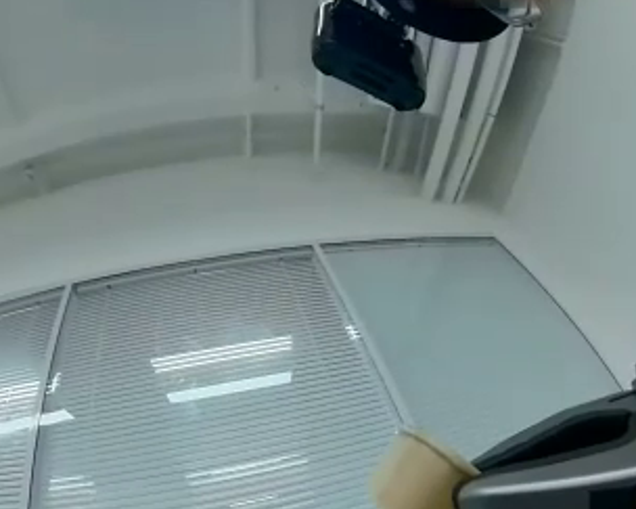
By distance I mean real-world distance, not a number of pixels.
### Between the point at x=369, y=200 and the point at x=166, y=384, what's the distance?
142.8cm

### How far into the scene is the point at pixel x=432, y=482, counting from the camera?
11.8cm

### how far the point at pixel x=432, y=482 from the point at x=293, y=269
120.1cm

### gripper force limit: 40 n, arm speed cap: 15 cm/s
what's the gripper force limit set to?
40 n

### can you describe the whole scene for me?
the camera looks up at a white ceiling and wall, with pipes or tubes running near the top right. framed glass panels fill the lower part, with blinds behind some of them and bright light reflections on the glass. a dark object hangs at the top, and part of a grey and black gripper with a tan piece shows at the lower right.

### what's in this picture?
a tilted view up at a white room with glass panels, some with blinds, and a gripper holding something tan at the bottom right.

